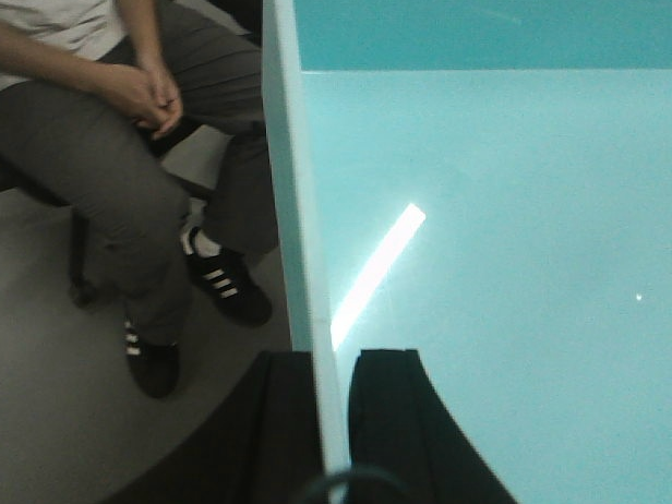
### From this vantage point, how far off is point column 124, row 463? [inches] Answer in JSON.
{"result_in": 42.4}

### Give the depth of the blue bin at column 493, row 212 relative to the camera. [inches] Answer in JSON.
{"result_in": 9.0}

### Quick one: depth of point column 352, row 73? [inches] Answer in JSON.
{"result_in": 9.3}

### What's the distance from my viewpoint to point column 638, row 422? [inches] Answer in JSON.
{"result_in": 8.9}

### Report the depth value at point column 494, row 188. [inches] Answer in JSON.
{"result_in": 9.1}

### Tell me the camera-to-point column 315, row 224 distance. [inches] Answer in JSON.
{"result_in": 5.1}

